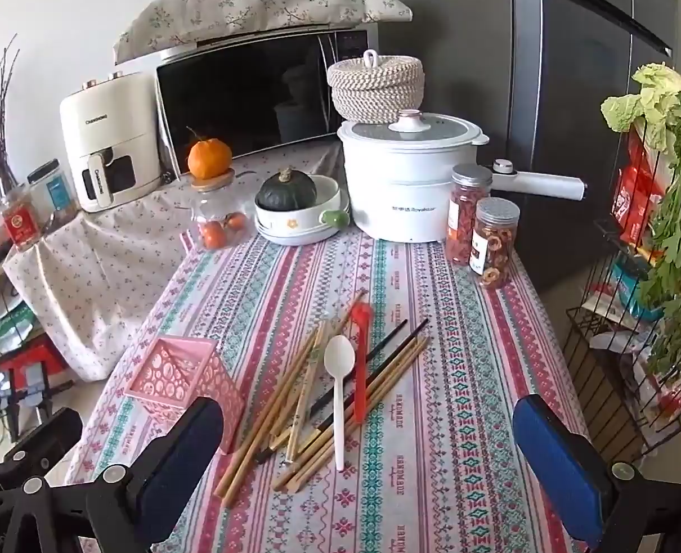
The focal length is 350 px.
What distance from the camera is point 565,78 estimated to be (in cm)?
48.5

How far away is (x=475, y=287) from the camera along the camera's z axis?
46.5 cm

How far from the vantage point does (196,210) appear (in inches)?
22.85

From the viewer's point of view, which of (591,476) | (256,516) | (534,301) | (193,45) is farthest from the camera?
(193,45)

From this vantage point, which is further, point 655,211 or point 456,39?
point 456,39

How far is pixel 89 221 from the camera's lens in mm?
633

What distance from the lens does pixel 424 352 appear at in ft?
1.265

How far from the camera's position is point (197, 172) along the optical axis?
0.553 m

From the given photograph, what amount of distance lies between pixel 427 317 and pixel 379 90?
1.164 ft

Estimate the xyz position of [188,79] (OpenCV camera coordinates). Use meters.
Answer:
(-0.299, -0.381, 0.543)

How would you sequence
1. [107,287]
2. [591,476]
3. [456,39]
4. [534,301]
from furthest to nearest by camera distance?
1. [107,287]
2. [456,39]
3. [534,301]
4. [591,476]

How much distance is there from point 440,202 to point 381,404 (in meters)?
0.308

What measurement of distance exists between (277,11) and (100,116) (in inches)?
16.21

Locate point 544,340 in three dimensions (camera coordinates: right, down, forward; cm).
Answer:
(24.9, 7.6, 36.7)

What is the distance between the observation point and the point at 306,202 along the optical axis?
565mm

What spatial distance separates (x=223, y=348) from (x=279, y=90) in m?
0.523

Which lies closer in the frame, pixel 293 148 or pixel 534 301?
pixel 534 301

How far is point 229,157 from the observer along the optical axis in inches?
22.72

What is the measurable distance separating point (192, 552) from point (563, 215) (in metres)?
0.925

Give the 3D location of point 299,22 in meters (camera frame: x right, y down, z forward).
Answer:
(-0.092, -0.499, 0.545)

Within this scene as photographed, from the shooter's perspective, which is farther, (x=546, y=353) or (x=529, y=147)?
(x=529, y=147)

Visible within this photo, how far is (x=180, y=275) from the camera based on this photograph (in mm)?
563

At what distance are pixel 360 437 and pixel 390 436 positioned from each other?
1.16 inches
